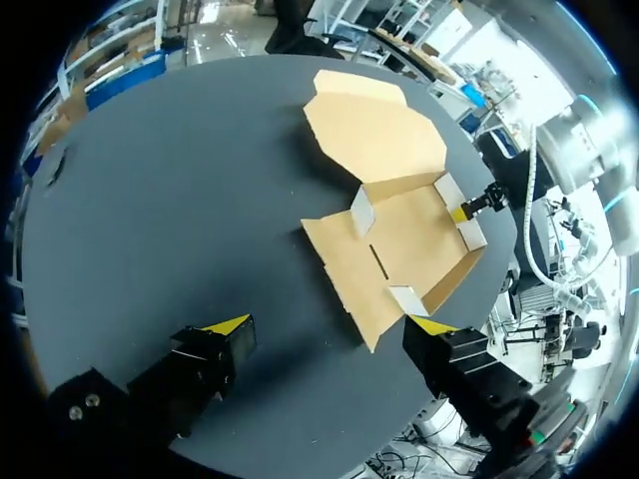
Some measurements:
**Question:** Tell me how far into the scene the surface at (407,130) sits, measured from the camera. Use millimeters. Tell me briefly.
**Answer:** About 267 mm from the camera.

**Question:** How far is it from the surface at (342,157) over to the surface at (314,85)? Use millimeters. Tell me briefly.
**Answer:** Roughly 241 mm.

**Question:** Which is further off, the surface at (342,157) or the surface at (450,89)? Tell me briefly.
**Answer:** the surface at (450,89)

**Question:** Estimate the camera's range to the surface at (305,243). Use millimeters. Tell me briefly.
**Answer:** Approximately 212 mm.

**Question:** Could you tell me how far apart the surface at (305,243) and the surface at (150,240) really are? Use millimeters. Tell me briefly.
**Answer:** Around 163 mm.

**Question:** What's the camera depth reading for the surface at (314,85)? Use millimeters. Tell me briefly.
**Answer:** About 311 mm from the camera.

